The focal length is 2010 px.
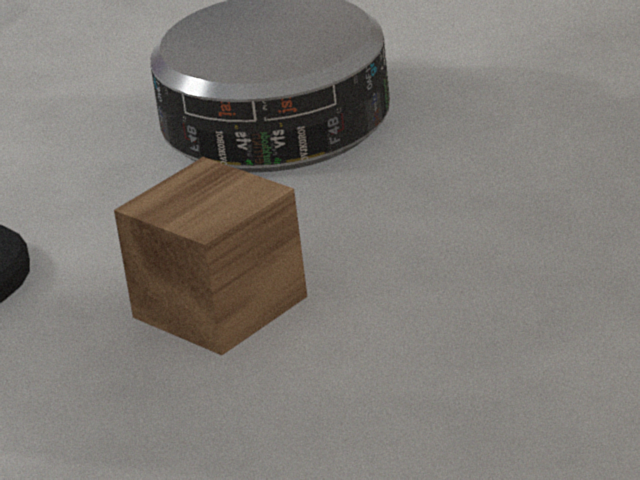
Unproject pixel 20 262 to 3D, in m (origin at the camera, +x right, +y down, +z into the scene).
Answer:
(-0.098, 0.007, 0.656)

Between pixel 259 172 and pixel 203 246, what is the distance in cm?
12.1

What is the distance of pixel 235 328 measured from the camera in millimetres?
613

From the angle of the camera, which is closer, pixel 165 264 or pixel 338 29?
pixel 165 264

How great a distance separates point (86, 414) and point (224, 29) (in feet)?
0.636

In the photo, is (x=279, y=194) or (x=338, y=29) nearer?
(x=279, y=194)

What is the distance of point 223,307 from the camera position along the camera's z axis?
23.86 inches

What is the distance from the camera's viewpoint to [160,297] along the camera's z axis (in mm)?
620

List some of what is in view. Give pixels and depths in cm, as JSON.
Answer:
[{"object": "can", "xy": [271, 82], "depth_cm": 69.2}]

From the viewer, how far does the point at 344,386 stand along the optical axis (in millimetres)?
591

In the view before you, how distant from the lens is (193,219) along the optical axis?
60.6 centimetres

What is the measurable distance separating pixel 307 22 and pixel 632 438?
0.785 ft

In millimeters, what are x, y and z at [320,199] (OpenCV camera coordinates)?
(0, -14, 689)

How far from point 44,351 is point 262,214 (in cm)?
8.2

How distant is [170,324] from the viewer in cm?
62.3

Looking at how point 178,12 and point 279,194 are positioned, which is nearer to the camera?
point 279,194

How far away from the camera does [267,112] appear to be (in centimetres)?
69.3

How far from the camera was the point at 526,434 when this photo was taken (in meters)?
0.562
